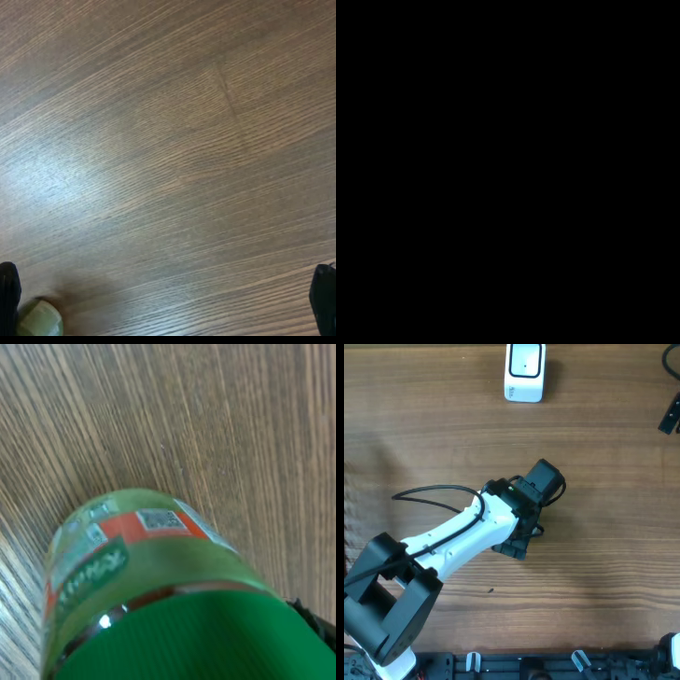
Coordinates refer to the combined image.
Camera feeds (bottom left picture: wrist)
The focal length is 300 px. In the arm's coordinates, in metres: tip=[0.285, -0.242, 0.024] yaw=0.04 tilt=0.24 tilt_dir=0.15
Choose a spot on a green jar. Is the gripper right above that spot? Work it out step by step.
Green jar: at (142, 576)
Going straight down, the gripper lands at: (101, 558)
Gap right in the picture ≈ -0.001 m
Gap up in the picture ≈ 0.033 m (measured parallel to the ground, though from here the point appears below the landing spot)
Picture right, in the arm's axes = (cos(yaw), sin(yaw)) = (cos(0.04), sin(0.04)) = (0.999, 0.040)
Picture up, in the arm's axes = (-sin(yaw), cos(yaw)) = (-0.040, 0.999)
Move = gap right · picture right + gap up · picture up = -0.001 · (0.999, 0.040) + 0.033 · (-0.040, 0.999) = (-0.002, 0.033) m
Goal = tip + move = (0.285, -0.242) + (-0.002, 0.033) = (0.283, -0.209) m
Distance to move = √((-0.002)² + 0.033²) = 0.033 m
Lined up (within 0.02 m)? 0.033 ≥ 0.02, so no
